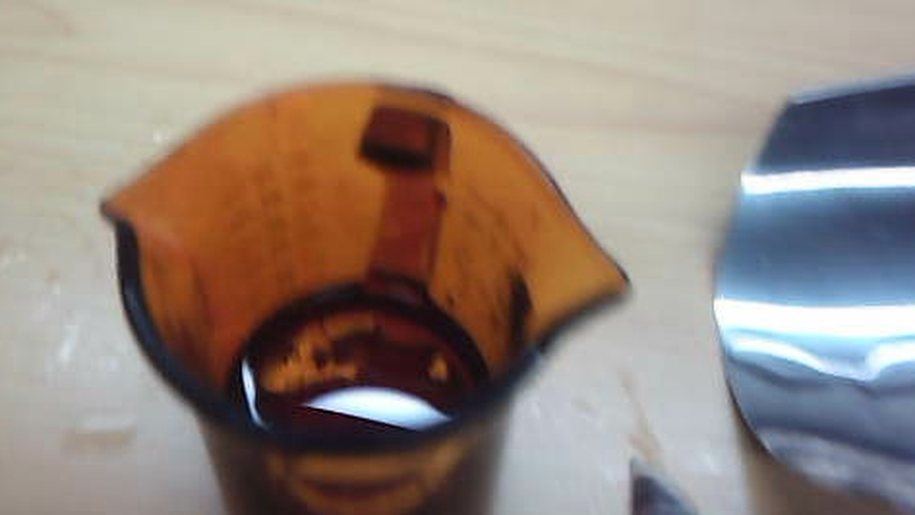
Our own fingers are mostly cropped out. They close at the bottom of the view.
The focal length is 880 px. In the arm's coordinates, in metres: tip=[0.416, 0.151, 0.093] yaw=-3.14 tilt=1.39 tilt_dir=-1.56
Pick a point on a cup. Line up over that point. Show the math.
Cup: at (351, 266)
Where the gripper would land: (282, 494)
Offset right in the picture ≈ 0.003 m
Offset up in the picture ≈ 0.061 m
Picture right, in the arm's axes = (cos(yaw), sin(yaw)) = (cos(-3.14), sin(-3.14)) = (-1.000, -0.002)
Picture up, in the arm's axes = (-sin(yaw), cos(yaw)) = (0.002, -1.000)
Move = offset right * picture right + offset up * picture up = 0.003 * (-1.000, -0.002) + 0.061 * (0.002, -1.000) = (-0.003, -0.061) m
New position = tip + move = (0.416, 0.151) + (-0.003, -0.061) = (0.413, 0.090) m
Length of the move = sqrt((-0.003)^2 + (-0.061)^2) = 0.061 m
Lined up already (within 0.02 m)? 0.061 >= 0.02, so no
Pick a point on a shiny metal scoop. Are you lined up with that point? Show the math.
Shiny metal scoop: at (846, 266)
Where the gripper would land: (282, 494)
Offset right in the picture ≈ 0.100 m
Offset up in the picture ≈ 0.070 m
Picture right, in the arm's axes = (cos(yaw), sin(yaw)) = (cos(-3.14), sin(-3.14)) = (-1.000, -0.002)
Picture up, in the arm's axes = (-sin(yaw), cos(yaw)) = (0.002, -1.000)
Move = offset right * picture right + offset up * picture up = 0.100 * (-1.000, -0.002) + 0.070 * (0.002, -1.000) = (-0.100, -0.070) m
New position = tip + move = (0.416, 0.151) + (-0.100, -0.070) = (0.316, 0.081) m
Length of the move = sqrt((-0.100)^2 + (-0.070)^2) = 0.122 m
Lined up (within 0.02 m)? 0.122 >= 0.02, so no
